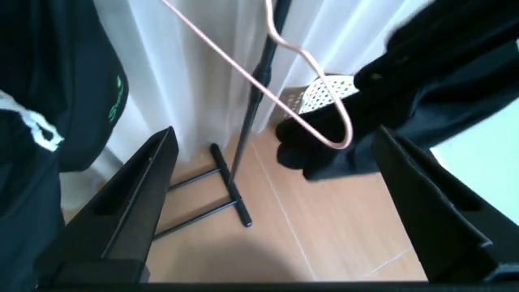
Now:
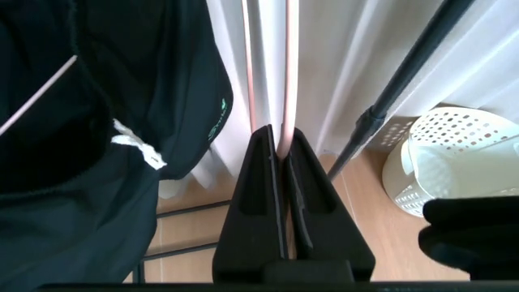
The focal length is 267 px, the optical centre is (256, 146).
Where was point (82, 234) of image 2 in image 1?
out of view
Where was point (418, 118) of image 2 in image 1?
[307, 87]
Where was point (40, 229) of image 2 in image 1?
out of view
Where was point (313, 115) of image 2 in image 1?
[216, 92]
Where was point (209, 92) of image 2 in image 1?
[101, 67]
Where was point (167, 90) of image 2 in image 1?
[49, 61]
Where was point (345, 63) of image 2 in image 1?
[235, 35]
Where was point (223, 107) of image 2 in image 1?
[119, 85]
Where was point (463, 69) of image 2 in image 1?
[332, 39]
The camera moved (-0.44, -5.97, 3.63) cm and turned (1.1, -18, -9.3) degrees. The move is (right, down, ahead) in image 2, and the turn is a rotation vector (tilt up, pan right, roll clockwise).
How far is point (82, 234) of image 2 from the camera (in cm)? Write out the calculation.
Same point in image 1: out of view, so can't triangulate
Depth by eye ≈ 35.9 cm
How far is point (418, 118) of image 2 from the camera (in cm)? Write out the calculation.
Same point in image 1: (307, 87)
Lens distortion: small
Corrected for the turn = (307, 87) rotated by (-1.1, 18, 9.3) degrees = (412, 103)
Parallax in y = 103 - 118 = -15 px
Pixels from centre = 103 - 146 = -43 px
Depth = (focal length × move down - pixels from centre × move ahead) / parallax = (267 × (-5.97) - (-43) × 3.63) / (-15) = (-1593.99 - (-156.09)) / (-15) = -1437.9 / (-15) = 95.9 cm
